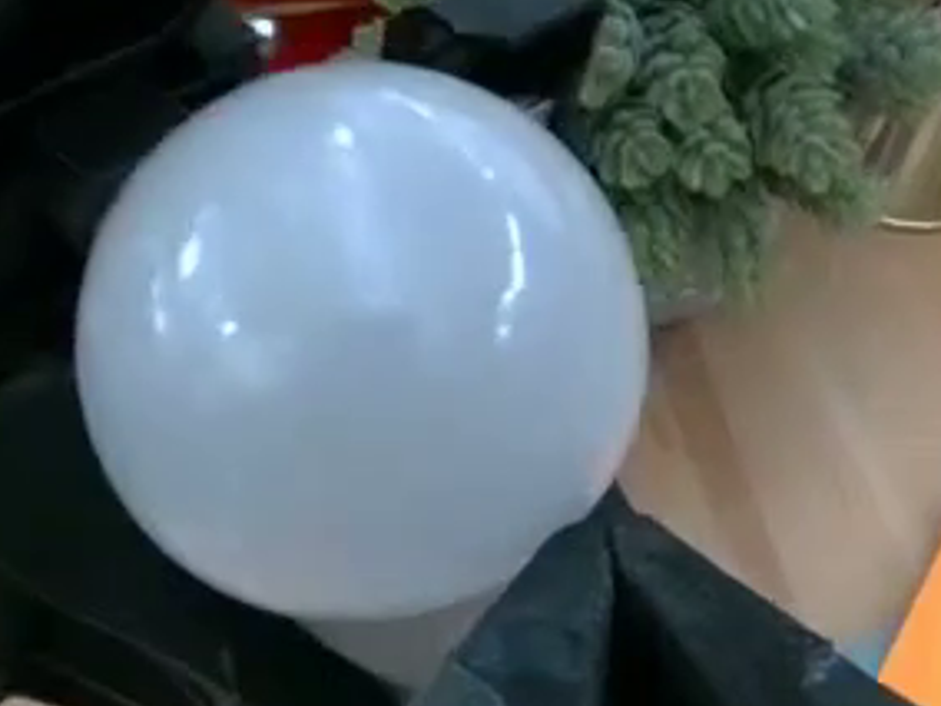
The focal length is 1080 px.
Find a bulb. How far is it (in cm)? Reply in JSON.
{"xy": [362, 309], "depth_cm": 10.2}
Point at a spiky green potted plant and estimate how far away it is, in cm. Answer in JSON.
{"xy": [767, 44], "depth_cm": 22.7}
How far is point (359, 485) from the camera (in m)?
0.105
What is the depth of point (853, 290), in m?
0.325
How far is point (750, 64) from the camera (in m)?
0.237
